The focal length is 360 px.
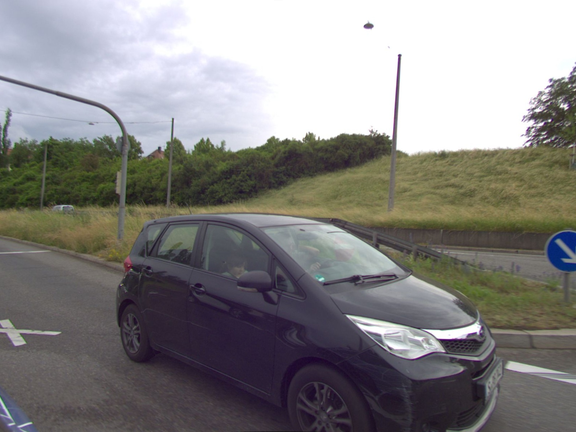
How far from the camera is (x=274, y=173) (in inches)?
1544

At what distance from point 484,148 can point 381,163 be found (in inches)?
381

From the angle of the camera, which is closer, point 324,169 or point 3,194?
point 324,169

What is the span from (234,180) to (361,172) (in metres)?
13.3

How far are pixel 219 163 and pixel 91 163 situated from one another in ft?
98.6

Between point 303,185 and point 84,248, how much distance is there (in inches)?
985

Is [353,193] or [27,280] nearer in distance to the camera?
[27,280]

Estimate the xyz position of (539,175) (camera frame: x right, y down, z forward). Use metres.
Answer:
(18.03, -2.87, 26.19)

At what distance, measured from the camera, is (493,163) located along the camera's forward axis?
29746mm

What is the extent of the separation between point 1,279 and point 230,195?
2907cm

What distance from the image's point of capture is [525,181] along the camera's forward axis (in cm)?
2589

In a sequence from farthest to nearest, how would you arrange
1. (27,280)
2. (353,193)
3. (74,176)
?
(74,176) → (353,193) → (27,280)

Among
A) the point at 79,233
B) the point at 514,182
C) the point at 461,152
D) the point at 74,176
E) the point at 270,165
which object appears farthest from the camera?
the point at 74,176

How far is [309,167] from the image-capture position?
40683mm

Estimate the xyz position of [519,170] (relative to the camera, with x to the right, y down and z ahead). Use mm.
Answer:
(17148, -3264, 26985)

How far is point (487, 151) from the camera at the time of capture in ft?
112

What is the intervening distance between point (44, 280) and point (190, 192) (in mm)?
32075

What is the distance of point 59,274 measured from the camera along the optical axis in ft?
32.8

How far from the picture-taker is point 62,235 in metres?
17.0

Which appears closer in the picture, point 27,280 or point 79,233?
point 27,280

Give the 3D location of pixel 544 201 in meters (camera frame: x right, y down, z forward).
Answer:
(15.17, -0.81, 21.60)

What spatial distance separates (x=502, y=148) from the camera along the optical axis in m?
35.0

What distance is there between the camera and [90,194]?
5509 cm
